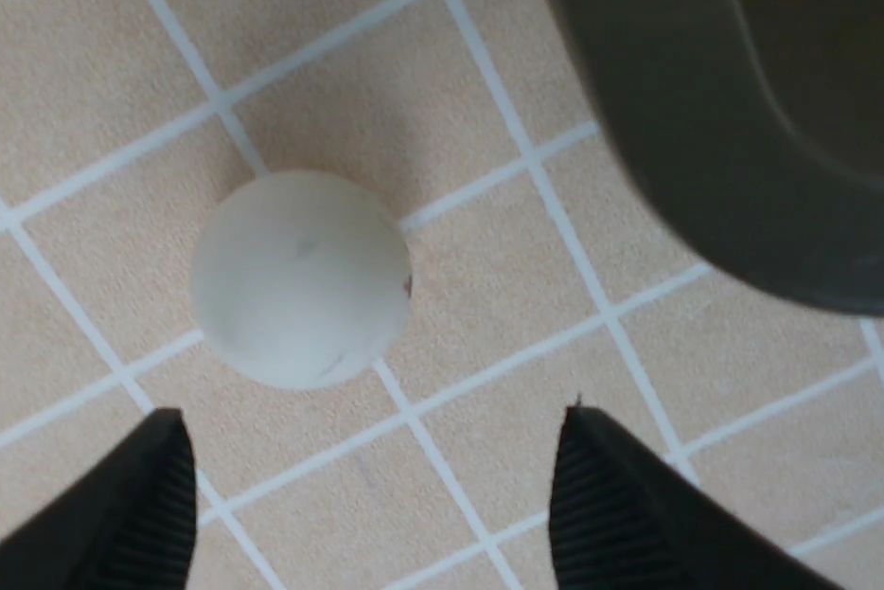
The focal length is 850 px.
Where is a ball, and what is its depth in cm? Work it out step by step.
Position in the image: (302, 278)
Edge pixels: (190, 275), (411, 285)
Span in pixels = sqrt((411 - 190)^2 + (285 - 275)^2) = 221 px
Actual span ≈ 3.6 cm
Distance = focal length * actual span / span in pixels = 850 * 3.6 / 221 = 13.8 cm
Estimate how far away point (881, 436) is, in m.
0.187
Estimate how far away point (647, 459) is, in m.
0.099
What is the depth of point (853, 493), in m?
0.192
